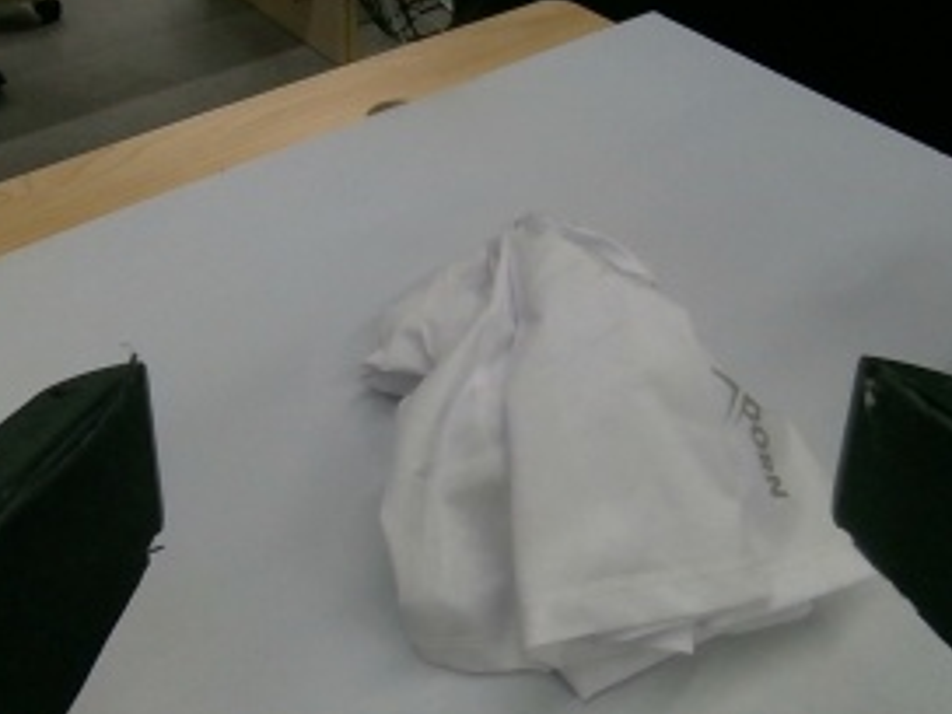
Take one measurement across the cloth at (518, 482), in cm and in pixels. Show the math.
Physical size ≈ 13.3 cm
Opposite edges: (388, 543), (738, 382)
Size in pixels = √((738 - 388)² + (543 - 382)²) = 385 px
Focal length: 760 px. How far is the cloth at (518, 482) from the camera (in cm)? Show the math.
Distance from the camera = focal length × physical size / size in pixels = 760 × 13.3 / 385 = 26.3 cm
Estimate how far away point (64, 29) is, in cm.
183.4
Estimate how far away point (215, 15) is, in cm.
191.9
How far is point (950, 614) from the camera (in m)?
0.076
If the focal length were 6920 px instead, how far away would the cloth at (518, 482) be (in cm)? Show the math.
Distance from the camera = focal length × physical size / size in pixels = 6920 × 13.3 / 385 = 239.1 cm
